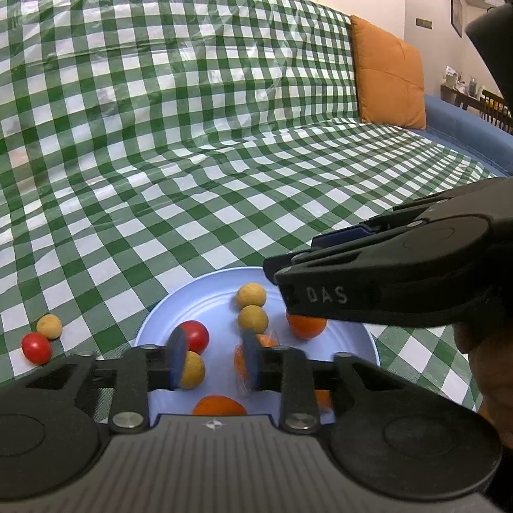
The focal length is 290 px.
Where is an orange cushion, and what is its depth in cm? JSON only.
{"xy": [388, 75], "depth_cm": 79.1}
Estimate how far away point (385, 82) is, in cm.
80.1
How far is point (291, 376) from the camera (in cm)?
8.2
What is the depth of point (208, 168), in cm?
50.0
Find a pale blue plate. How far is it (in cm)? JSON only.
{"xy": [161, 316], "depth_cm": 25.3}
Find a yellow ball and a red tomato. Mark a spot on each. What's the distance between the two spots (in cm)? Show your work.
Yellow ball: at (49, 326), depth ≈ 24.8 cm
Red tomato: at (197, 334), depth ≈ 23.4 cm
Offset in the image plane ≈ 14.6 cm
Depth offset = 24.8 - 23.4 = 1.4 cm
Distance = √(offset in the image plane² + depth offset²) = √(14.6² + 1.4²) = 14.7 cm
